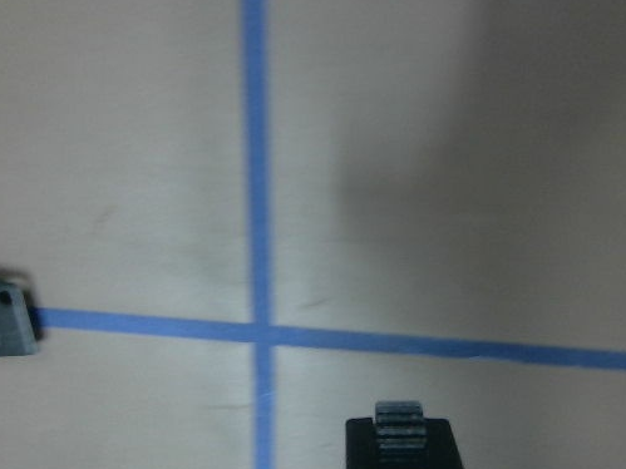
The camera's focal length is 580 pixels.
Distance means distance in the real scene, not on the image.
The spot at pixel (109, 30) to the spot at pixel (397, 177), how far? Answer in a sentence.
The 3D distance between the spot at pixel (109, 30) and the spot at pixel (397, 177) comes to 13.1 cm.
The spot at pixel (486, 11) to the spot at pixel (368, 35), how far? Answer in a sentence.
The 3D distance between the spot at pixel (486, 11) and the spot at pixel (368, 35) comes to 4.7 cm.
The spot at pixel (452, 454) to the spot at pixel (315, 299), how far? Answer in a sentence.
The 3D distance between the spot at pixel (452, 454) and the spot at pixel (315, 299) comes to 13.8 cm.
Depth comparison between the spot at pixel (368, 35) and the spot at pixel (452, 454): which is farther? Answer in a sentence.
Between the spot at pixel (368, 35) and the spot at pixel (452, 454), the one lying at greater depth is the spot at pixel (368, 35).
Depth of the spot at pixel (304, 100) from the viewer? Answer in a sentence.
Along the camera's viewing axis, the spot at pixel (304, 100) is 24.3 cm out.
